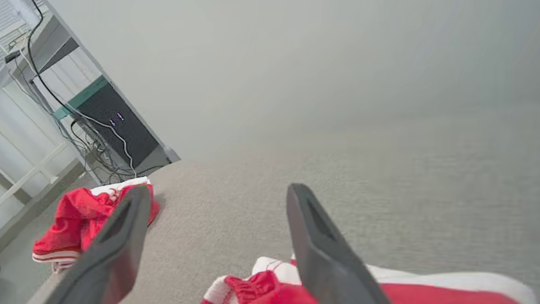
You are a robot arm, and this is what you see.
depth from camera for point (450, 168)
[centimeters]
Looks like 26.0 centimeters.
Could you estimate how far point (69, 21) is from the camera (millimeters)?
Estimated at 882 millimeters.
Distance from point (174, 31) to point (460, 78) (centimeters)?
They're about 56.3 centimeters apart.
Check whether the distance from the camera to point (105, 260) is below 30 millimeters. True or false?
False.
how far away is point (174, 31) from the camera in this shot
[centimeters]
I'd say 75.6 centimeters.
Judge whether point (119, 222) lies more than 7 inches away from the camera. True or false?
False.
